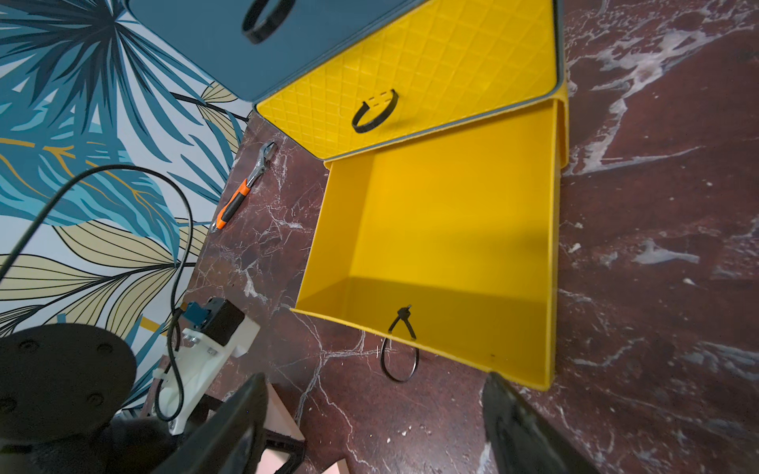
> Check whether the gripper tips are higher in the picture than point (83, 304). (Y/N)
N
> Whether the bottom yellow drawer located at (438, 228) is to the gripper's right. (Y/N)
Y
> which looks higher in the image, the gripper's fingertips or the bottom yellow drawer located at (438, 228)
the bottom yellow drawer located at (438, 228)
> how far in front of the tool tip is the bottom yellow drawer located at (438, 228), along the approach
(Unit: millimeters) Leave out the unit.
155
